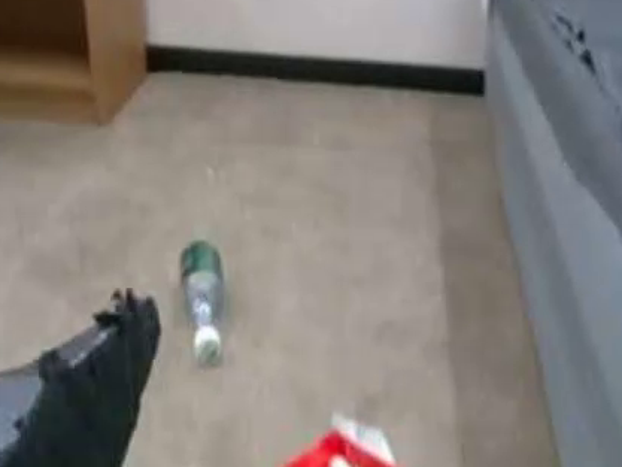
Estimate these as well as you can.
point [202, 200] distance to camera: 131.0 centimetres
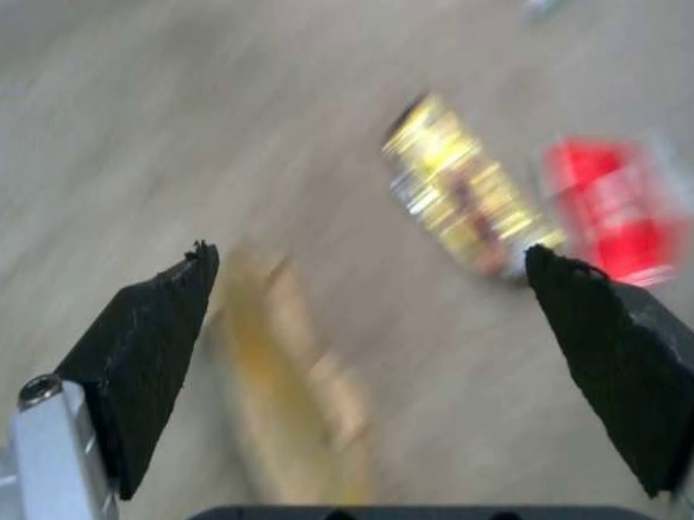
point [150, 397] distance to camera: 8.5 centimetres
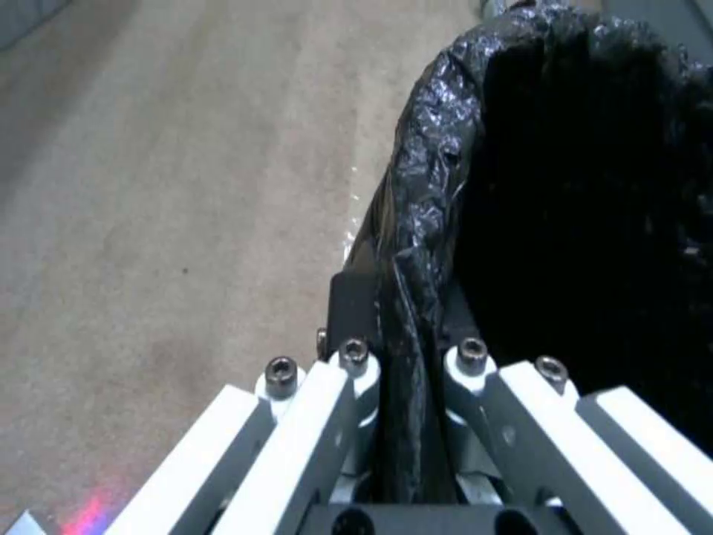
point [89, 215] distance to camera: 48.4 centimetres
